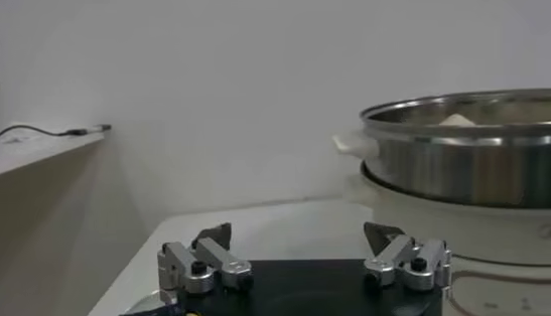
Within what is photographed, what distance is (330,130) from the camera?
2.354ft

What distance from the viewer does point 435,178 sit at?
0.996ft

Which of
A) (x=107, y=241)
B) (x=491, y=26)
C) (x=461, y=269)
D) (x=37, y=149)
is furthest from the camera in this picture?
(x=107, y=241)

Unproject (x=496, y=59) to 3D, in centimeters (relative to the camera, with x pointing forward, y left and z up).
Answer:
(67.6, -46.3, 20.6)

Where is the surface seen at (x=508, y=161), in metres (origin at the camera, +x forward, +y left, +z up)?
(0.265, -0.190, -0.003)

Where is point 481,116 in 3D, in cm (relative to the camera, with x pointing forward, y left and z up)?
(50.0, -31.8, 6.4)

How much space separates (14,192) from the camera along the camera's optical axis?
29.28 inches

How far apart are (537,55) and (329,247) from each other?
1.955ft

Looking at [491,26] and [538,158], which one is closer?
[538,158]

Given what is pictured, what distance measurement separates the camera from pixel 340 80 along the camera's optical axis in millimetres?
689

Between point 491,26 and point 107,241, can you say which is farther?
point 107,241

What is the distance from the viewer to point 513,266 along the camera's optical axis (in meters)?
0.289

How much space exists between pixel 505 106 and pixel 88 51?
0.762m

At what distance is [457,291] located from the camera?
31.3 cm

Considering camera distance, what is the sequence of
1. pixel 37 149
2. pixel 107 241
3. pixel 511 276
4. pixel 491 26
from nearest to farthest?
pixel 511 276 → pixel 37 149 → pixel 491 26 → pixel 107 241

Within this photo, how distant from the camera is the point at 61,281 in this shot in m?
0.803

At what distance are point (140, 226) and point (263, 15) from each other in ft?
1.778

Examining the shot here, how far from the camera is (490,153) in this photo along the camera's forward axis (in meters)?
0.270

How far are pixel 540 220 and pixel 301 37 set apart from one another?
20.67 inches

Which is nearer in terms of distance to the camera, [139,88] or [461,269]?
[461,269]

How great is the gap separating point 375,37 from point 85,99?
618mm

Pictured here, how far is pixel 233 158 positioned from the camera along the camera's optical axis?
73.2 centimetres

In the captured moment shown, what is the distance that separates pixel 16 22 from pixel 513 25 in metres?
1.006
